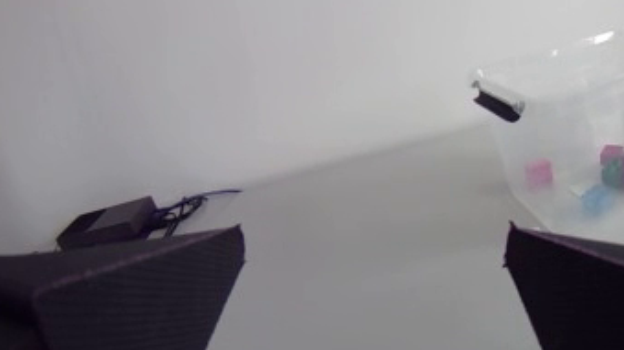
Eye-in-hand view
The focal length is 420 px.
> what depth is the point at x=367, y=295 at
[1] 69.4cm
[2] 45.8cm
[2]
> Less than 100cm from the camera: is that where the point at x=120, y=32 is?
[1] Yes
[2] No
[1]
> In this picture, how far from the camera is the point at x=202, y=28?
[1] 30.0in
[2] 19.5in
[1]
